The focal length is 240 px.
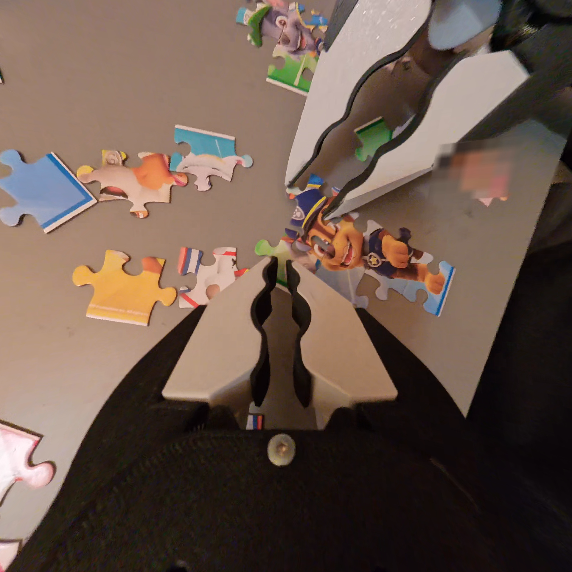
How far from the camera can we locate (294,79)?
7.15 inches

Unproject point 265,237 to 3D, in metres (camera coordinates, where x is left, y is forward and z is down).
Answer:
(0.014, 0.161, -0.032)

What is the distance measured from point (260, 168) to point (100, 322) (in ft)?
0.45

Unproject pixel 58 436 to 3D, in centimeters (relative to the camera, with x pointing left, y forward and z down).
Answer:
(11.6, 12.3, 7.7)

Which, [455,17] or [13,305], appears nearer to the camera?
[455,17]

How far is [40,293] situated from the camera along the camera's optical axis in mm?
130

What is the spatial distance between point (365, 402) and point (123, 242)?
0.15 m

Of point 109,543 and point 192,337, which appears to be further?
point 192,337

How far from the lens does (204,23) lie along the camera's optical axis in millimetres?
172

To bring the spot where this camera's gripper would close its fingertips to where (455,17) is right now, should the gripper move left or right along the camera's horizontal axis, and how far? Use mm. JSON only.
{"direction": "right", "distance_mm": 73}

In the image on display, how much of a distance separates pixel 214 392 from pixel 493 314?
22.2 cm

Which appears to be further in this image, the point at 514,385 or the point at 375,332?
the point at 514,385

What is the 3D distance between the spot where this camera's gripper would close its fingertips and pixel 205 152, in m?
0.09

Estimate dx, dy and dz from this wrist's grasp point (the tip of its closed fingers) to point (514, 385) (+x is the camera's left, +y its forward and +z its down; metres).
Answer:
(-0.191, 0.048, 0.097)

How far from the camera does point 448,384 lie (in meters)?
0.17

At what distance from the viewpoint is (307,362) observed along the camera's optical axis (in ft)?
0.24

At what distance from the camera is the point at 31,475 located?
4.66 inches

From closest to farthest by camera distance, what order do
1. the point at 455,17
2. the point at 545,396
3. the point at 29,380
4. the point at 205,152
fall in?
the point at 455,17 → the point at 29,380 → the point at 205,152 → the point at 545,396

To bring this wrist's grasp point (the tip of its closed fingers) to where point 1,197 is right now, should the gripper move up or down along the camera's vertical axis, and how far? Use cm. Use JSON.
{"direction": "up", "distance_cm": 3.4}

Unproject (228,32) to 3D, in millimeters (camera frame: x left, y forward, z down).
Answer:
(42, 175, -185)

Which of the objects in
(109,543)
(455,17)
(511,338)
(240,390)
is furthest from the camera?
(511,338)

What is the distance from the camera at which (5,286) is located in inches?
4.99

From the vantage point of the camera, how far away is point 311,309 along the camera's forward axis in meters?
0.10

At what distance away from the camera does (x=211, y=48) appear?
171 millimetres

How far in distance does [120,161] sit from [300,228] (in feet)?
0.39

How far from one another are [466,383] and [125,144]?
0.28 metres

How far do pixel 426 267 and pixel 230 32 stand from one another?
226 millimetres
